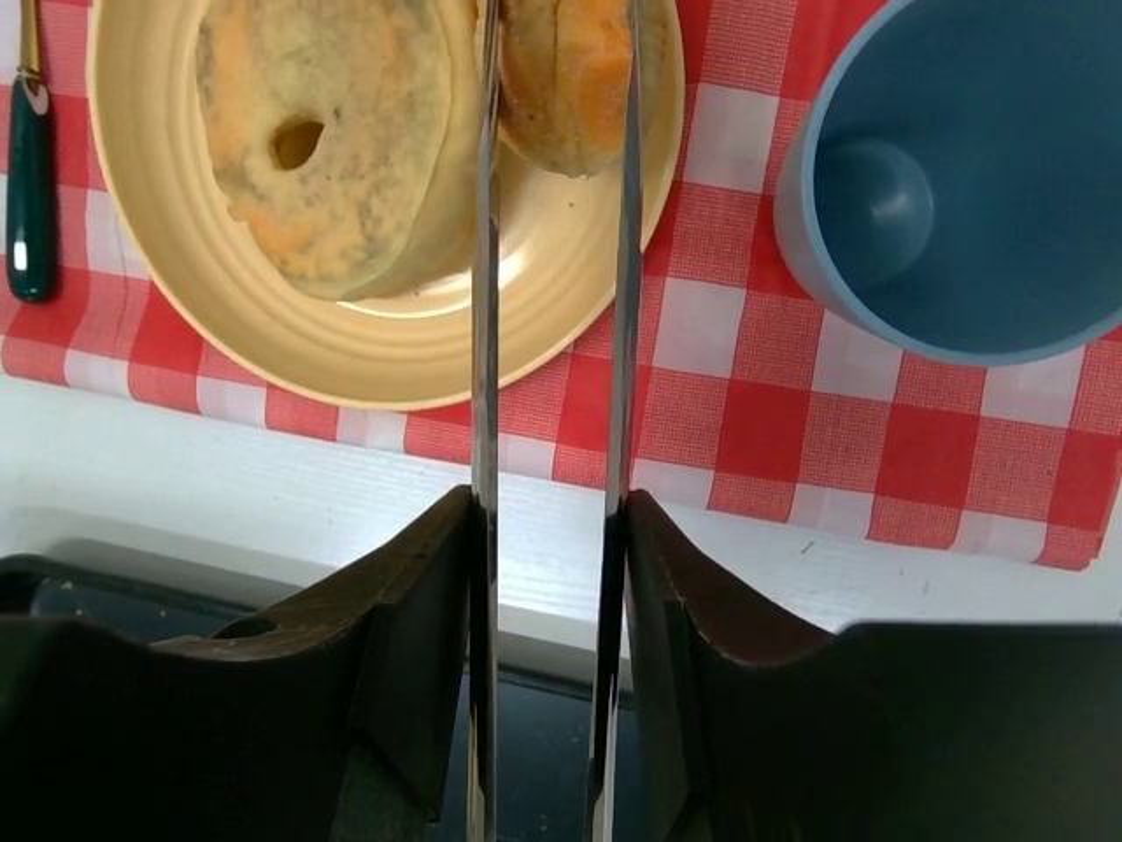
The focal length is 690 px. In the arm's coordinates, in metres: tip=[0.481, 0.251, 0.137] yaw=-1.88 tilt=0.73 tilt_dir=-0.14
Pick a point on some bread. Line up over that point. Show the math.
Bread: pixel (570, 79)
Where the gripper would land: (604, 427)
Error right in the image ≈ 0.000 m
Error up in the image ≈ 0.096 m
Image right, in the arm's axes = (cos(yaw), sin(yaw)) = (cos(-1.88), sin(-1.88)) = (-0.304, -0.953)
Image up, in the arm's axes = (-sin(yaw), cos(yaw)) = (0.953, -0.304)
Move = error right * image right + error up * image up = 0.000 * (-0.304, -0.953) + 0.096 * (0.953, -0.304) = (0.091, -0.029) m
Goal = tip + move = (0.481, 0.251) + (0.091, -0.029) = (0.572, 0.222) m
Distance to move = sqrt(0.091^2 + (-0.029)^2) = 0.096 m
Lined up before the move (within 0.02 m)? 0.096 >= 0.02, so no
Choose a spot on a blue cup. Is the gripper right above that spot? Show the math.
Blue cup: pixel (982, 176)
Where the gripper would land: (604, 427)
Error right in the image ≈ 0.114 m
Error up in the image ≈ 0.080 m
Image right, in the arm's axes = (cos(yaw), sin(yaw)) = (cos(-1.88), sin(-1.88)) = (-0.304, -0.953)
Image up, in the arm's axes = (-sin(yaw), cos(yaw)) = (0.953, -0.304)
Move = error right * image right + error up * image up = 0.114 * (-0.304, -0.953) + 0.080 * (0.953, -0.304) = (0.042, -0.133) m
Goal = tip + move = (0.481, 0.251) + (0.042, -0.133) = (0.523, 0.118) m
Distance to move = sqrt(0.042^2 + (-0.133)^2) = 0.139 m
Lined up (within 0.02 m)? 0.139 >= 0.02, so no
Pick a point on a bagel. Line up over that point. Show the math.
Bagel: pixel (325, 141)
Where the gripper would land: (604, 427)
Error right in the image ≈ -0.080 m
Error up in the image ≈ 0.092 m
Image right, in the arm's axes = (cos(yaw), sin(yaw)) = (cos(-1.88), sin(-1.88)) = (-0.304, -0.953)
Image up, in the arm's axes = (-sin(yaw), cos(yaw)) = (0.953, -0.304)
Move = error right * image right + error up * image up = -0.080 * (-0.304, -0.953) + 0.092 * (0.953, -0.304) = (0.112, 0.048) m
Goal = tip + move = (0.481, 0.251) + (0.112, 0.048) = (0.593, 0.299) m
Distance to move = sqrt(0.112^2 + 0.048^2) = 0.122 m
Lined up before the move (within 0.02 m)? 0.122 >= 0.02, so no
